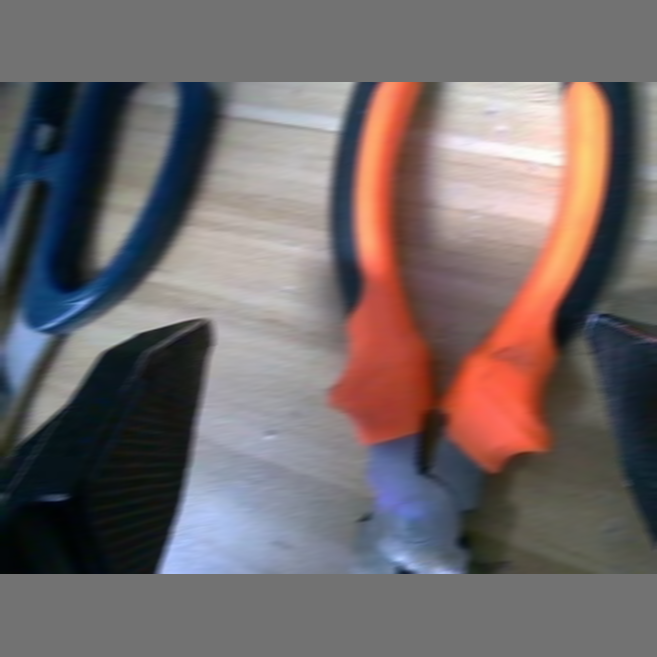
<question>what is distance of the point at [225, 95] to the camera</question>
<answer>144 mm</answer>
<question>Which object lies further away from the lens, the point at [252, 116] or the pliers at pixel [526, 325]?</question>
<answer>the point at [252, 116]</answer>
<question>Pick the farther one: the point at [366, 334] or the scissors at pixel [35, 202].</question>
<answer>the scissors at pixel [35, 202]</answer>
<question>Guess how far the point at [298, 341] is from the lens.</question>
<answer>132 mm</answer>
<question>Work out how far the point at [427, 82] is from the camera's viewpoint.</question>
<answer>127 mm</answer>
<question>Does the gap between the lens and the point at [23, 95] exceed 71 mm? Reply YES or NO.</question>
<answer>YES</answer>
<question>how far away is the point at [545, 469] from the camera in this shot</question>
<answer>113 mm</answer>
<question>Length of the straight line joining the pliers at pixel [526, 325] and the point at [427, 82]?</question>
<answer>64 mm</answer>
